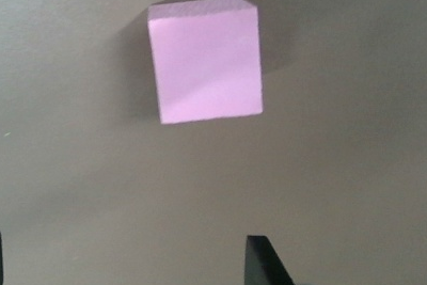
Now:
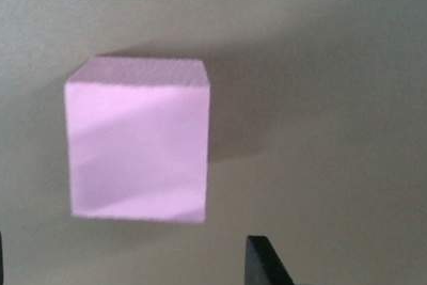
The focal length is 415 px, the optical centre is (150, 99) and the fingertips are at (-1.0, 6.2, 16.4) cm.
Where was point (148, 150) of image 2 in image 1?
[216, 62]
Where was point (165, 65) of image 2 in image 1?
[212, 2]
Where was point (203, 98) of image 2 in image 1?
[253, 17]
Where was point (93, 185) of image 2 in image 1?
[176, 96]
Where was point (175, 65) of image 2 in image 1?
[219, 1]
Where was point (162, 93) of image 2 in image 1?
[223, 17]
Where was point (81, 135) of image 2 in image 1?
[164, 58]
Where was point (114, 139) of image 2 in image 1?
[189, 58]
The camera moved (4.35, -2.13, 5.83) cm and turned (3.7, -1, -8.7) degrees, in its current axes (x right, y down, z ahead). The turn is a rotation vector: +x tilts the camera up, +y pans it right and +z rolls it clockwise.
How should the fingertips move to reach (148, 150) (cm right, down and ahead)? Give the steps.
Same point in image 1: (216, 62)
Lens distortion: small
Without the rotation = (216, 62) rotated by (-3.7, 1, 8.7) degrees = (226, 100)
Disparity in x = 226 - 148 = 78 px
Pixels from centre = 226 - 150 = 76 px
Depth = (focal length × move right - pixels from centre × move ahead) / disparity = (415 × 4.35 - 76 × 5.83) / 78 = (1805.25 - 443.08) / 78 = 1362.17 / 78 = 17.5 cm
Right of the camera = (x - centre x) × depth / focal length = (148 - 150) × 17.5 / 415 = -0.1 cm
Down from the camera = (y - centre y) × depth / focal length = (150 - 99) × 17.5 / 415 = 2.2 cm
Offset = (right, down, depth) - fingertips = (-0.1, 2.2, 17.5) - (-1.0, 6.2, 16.4) = (0.9, -4.0, 1.1) cm
Would the fingertips close on that exact spot? no
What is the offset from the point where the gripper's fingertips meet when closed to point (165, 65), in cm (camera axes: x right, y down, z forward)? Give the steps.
Same point in image 1: (212, 2)
Lens distortion: small
Without the rotation = (212, 2) rotated by (-3.7, 1, 8.7) degrees = (230, 40)
Disparity in x = 230 - 165 = 65 px
Pixels from centre = 230 - 150 = 80 px
Depth = (focal length × move right - pixels from centre × move ahead) / disparity = (415 × 4.35 - 80 × 5.83) / 65 = (1805.25 - 466.4) / 65 = 1338.85 / 65 = 20.6 cm
Right of the camera = (x - centre x) × depth / focal length = (165 - 150) × 20.6 / 415 = 0.7 cm
Down from the camera = (y - centre y) × depth / focal length = (65 - 99) × 20.6 / 415 = -1.7 cm
Offset = (right, down, depth) - fingertips = (0.7, -1.7, 20.6) - (-1.0, 6.2, 16.4) = (1.7, -7.9, 4.2) cm
Would the fingertips close on that exact spot? no
